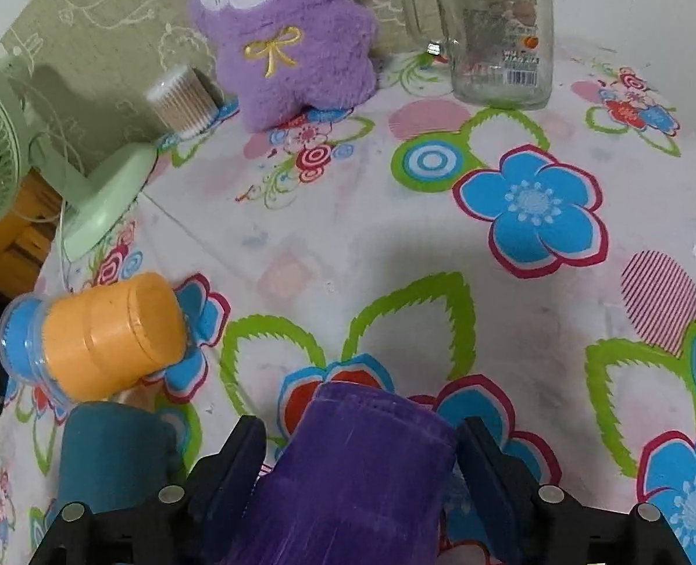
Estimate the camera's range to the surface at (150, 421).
approx. 14.4 centimetres
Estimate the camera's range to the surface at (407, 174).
approx. 20.8 centimetres
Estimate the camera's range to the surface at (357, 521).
approx. 7.1 centimetres
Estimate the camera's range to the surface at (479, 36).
approx. 17.8 centimetres
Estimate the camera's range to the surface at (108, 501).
approx. 10.8 centimetres
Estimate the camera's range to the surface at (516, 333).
approx. 14.0 centimetres
